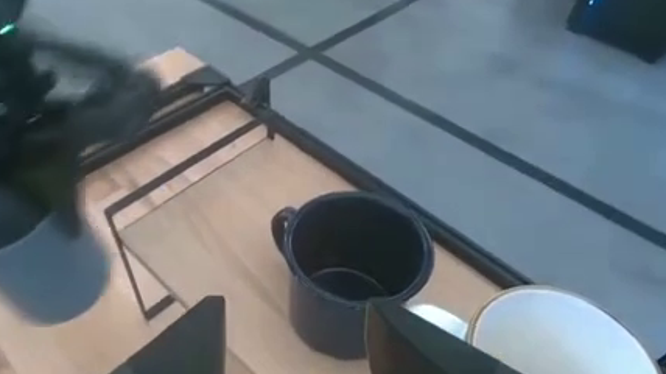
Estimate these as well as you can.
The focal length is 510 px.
* **depth at the white mug located at (551, 335):** 10.6 inches
* **wrist-cam TCP alignment to the white mug located at (551, 335):** 5.7 inches right, then 3.5 inches down
